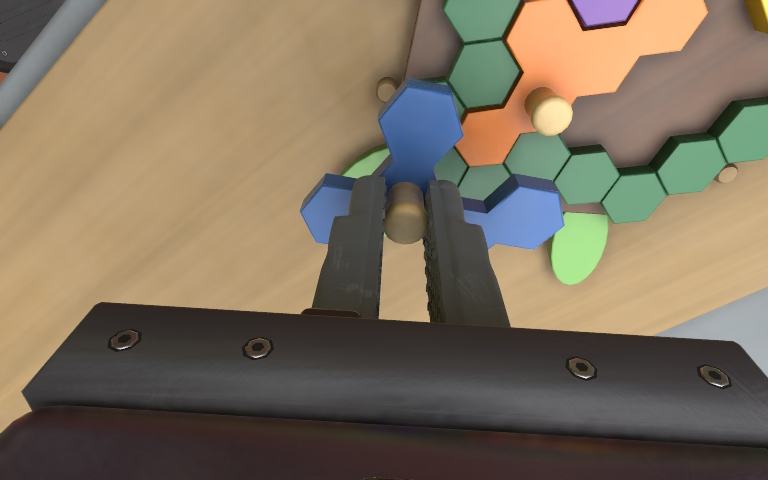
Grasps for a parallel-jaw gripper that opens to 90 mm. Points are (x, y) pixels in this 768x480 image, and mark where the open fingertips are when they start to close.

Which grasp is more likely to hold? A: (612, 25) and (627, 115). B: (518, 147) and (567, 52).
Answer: B

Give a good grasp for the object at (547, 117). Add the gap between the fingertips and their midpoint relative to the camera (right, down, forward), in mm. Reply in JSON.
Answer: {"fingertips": [[503, 133], [581, 70]], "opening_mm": 37, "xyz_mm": [63, -55, 184]}

